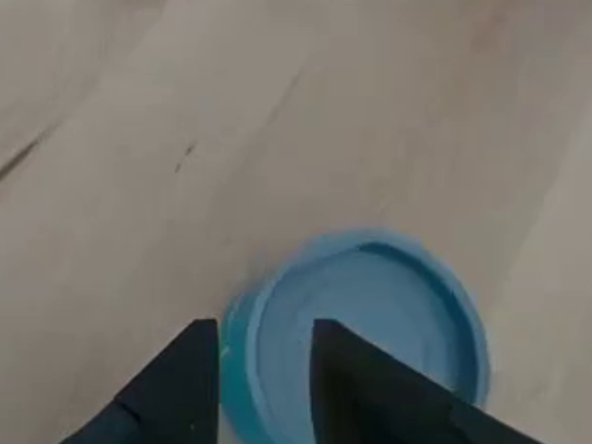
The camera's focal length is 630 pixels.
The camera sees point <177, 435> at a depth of 65 mm.
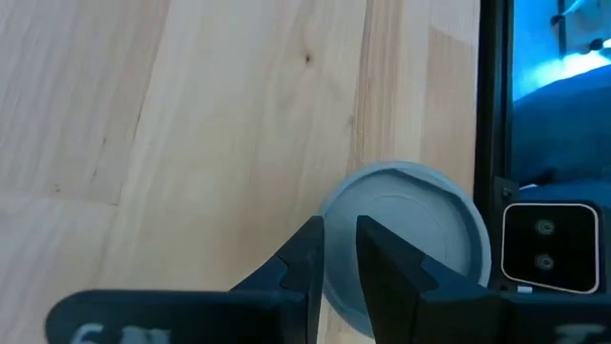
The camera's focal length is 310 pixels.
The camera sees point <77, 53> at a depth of 115 mm.
